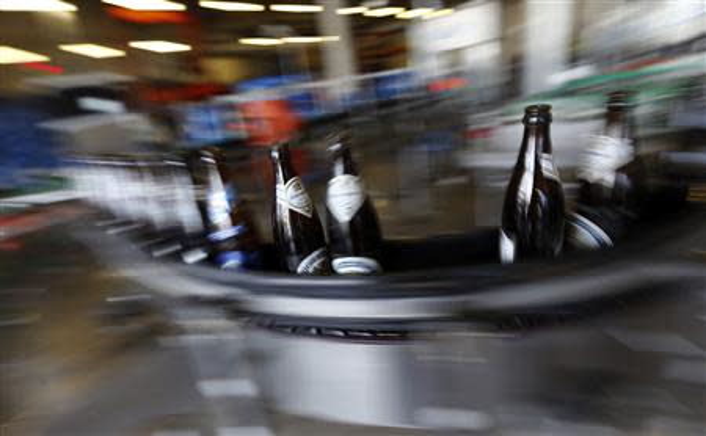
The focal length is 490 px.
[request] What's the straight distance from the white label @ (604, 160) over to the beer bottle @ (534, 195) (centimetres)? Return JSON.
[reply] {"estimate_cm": 12.7}
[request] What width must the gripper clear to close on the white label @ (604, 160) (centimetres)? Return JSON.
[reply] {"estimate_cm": 7.1}
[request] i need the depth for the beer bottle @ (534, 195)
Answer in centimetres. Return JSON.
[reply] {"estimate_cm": 72.7}
